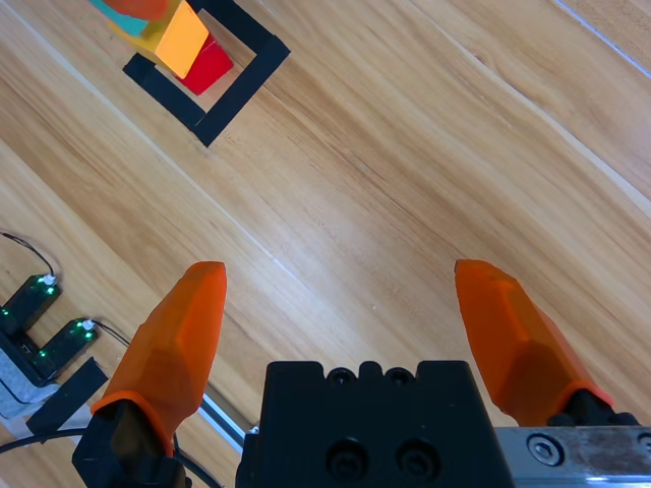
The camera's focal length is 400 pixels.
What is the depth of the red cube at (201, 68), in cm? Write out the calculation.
Physical size: about 3.9 cm
Edge pixels: (184, 86), (221, 49)
Apparent size = sqrt((221 - 184)^2 + (86 - 49)^2) = 52 px
Depth = focal length * physical size / apparent size = 400 * 3.9 / 52 = 30.0 cm
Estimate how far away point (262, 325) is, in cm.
32.3
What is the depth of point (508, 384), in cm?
10.9
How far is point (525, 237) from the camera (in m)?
0.297
